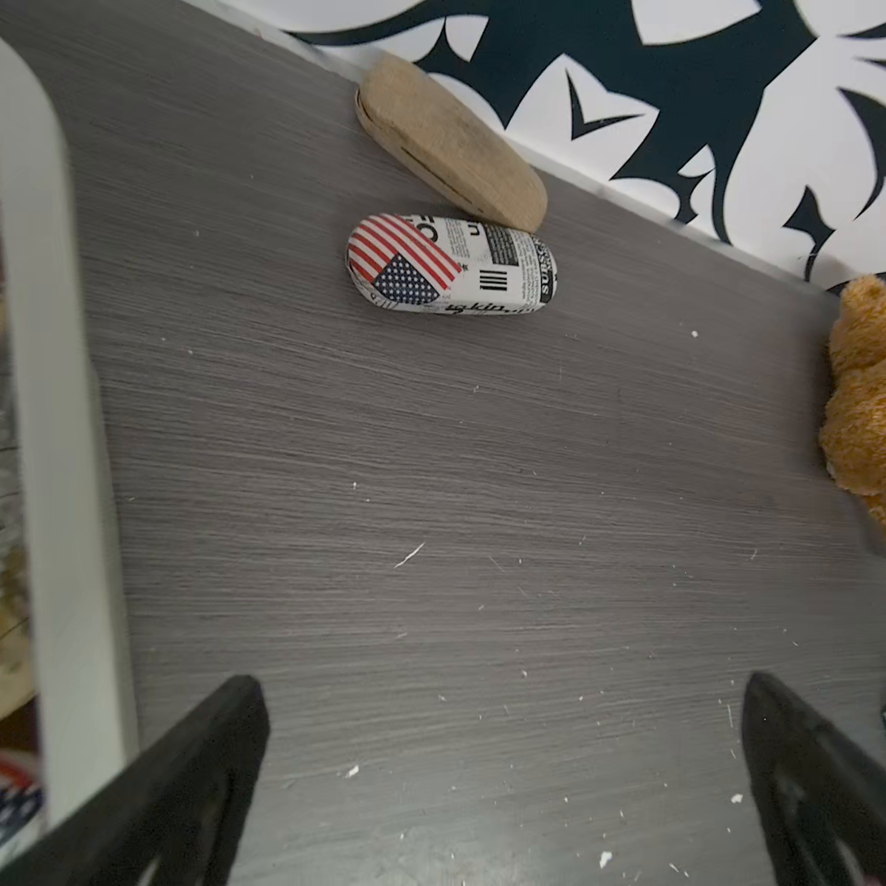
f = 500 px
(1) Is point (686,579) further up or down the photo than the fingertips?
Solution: up
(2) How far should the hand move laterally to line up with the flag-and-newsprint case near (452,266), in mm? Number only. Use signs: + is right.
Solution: -26
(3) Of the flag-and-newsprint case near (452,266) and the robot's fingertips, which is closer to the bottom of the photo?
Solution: the robot's fingertips
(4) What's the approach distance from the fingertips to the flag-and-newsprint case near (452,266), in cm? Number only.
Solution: 28.9
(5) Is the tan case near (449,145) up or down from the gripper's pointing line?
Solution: up
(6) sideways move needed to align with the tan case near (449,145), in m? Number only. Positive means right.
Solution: -0.031
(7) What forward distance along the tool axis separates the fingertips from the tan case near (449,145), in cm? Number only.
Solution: 35.4
